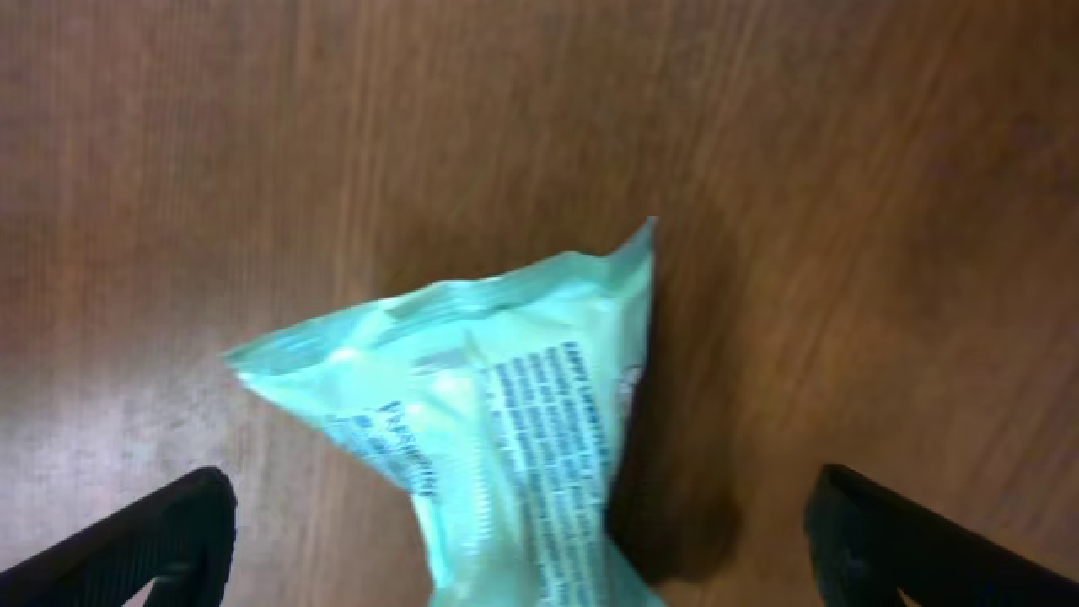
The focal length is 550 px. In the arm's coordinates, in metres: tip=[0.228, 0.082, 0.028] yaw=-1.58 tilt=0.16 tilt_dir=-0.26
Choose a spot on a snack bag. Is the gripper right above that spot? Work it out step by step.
Snack bag: pixel (462, 380)
Where the gripper would land: (535, 499)
Offset right in the picture ≈ -0.012 m
Offset up in the picture ≈ 0.020 m
Picture right, in the arm's axes = (cos(yaw), sin(yaw)) = (cos(-1.58), sin(-1.58)) = (-0.009, -1.000)
Picture up, in the arm's axes = (-sin(yaw), cos(yaw)) = (1.000, -0.009)
Move = offset right × picture right + offset up × picture up = -0.012 × (-0.009, -1.000) + 0.020 × (1.000, -0.009) = (0.020, 0.012) m
Target = tip + move = (0.228, 0.082) + (0.020, 0.012) = (0.248, 0.094) m
Length of the move = √(0.020² + 0.012²) = 0.023 m
Lined up (within 0.02 m)? 0.023 ≥ 0.02, so no
